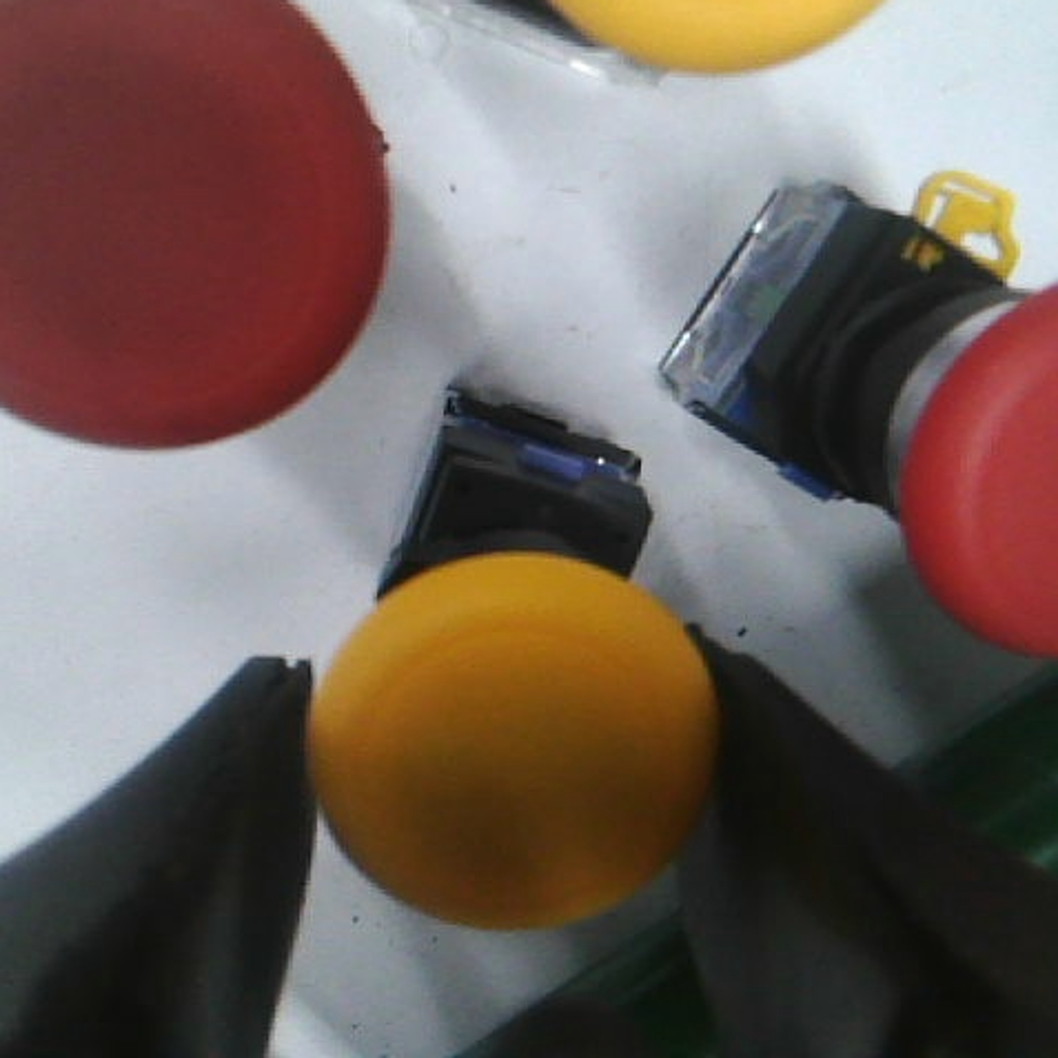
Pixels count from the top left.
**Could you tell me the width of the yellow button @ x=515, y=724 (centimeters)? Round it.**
4

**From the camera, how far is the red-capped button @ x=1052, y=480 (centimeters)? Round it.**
10

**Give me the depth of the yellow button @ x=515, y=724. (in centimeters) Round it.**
10

